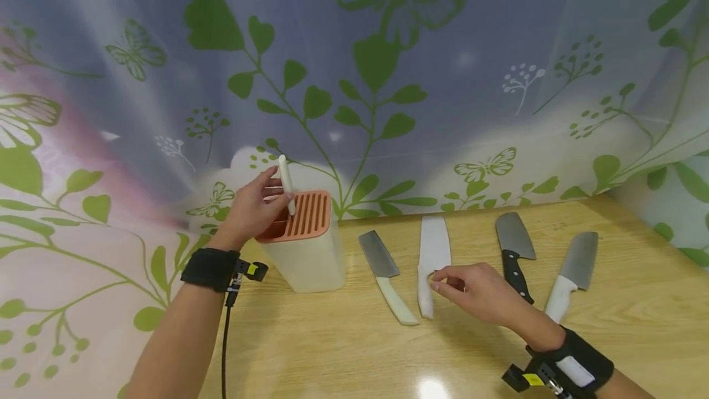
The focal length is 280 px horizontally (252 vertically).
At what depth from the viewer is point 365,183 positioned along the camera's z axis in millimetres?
601

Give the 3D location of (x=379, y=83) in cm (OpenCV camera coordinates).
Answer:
(3.9, -19.9, 43.1)

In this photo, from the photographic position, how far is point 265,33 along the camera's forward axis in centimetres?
38.7

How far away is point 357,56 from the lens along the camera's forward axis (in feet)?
1.326

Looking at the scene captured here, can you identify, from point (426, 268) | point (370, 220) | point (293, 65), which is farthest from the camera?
point (370, 220)

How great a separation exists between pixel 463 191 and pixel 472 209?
10.8 cm

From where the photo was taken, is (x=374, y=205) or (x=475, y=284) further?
(x=374, y=205)

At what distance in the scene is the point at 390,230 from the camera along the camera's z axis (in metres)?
0.692

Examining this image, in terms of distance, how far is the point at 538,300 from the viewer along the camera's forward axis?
497 mm

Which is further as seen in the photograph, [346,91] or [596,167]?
[596,167]

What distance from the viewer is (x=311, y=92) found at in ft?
1.470

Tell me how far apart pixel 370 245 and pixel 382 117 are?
1.086 feet

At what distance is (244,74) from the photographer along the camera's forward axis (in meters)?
0.435

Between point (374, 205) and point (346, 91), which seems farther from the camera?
point (374, 205)

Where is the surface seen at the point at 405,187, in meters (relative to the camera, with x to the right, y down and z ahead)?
(0.112, -0.029, 0.610)

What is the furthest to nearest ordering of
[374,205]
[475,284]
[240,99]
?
[374,205], [240,99], [475,284]

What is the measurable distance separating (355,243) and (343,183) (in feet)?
0.566

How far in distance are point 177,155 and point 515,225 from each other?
2.358 ft

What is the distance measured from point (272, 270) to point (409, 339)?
0.331 metres

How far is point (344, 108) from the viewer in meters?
0.470

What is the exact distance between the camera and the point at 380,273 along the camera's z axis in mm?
591

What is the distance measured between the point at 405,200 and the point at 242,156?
1.213 ft

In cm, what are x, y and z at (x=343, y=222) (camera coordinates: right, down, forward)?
(-2.8, 6.8, 74.0)
